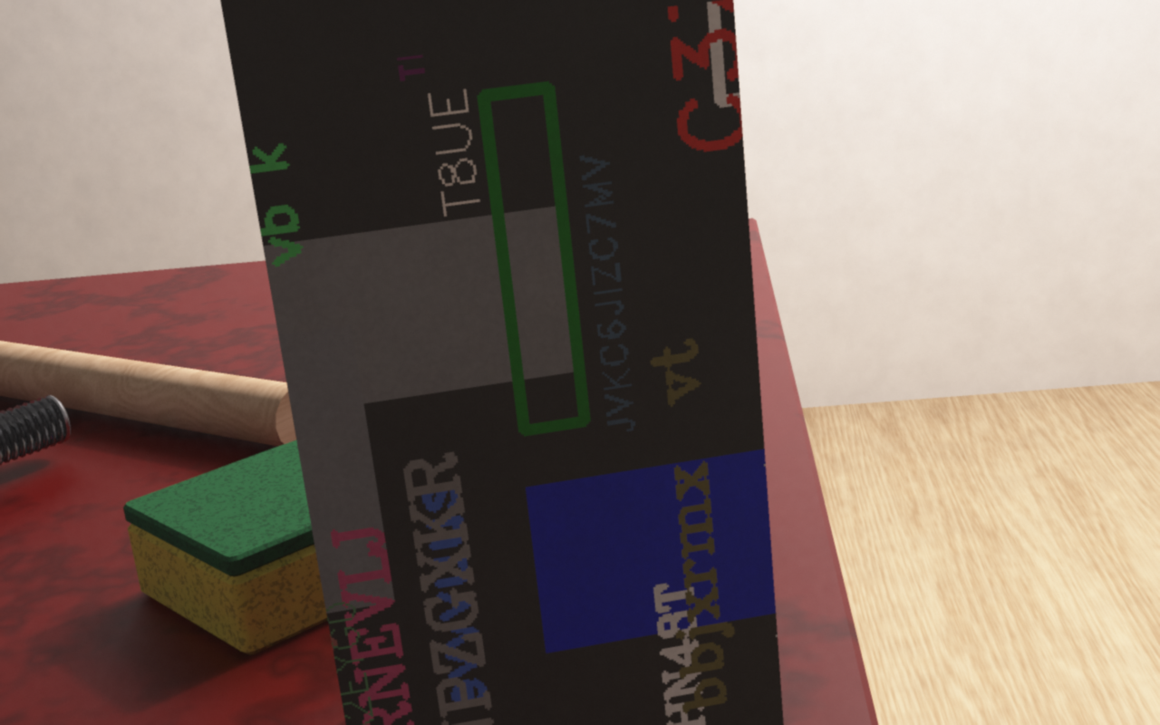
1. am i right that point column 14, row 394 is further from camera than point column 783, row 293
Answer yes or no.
no
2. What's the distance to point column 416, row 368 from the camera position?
18.2 centimeters
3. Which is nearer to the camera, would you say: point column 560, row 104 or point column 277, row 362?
point column 560, row 104
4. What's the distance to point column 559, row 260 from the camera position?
18.1 centimeters
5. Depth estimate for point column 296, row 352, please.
17.9 centimeters
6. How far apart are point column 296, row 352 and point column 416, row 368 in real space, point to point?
1.5 centimeters
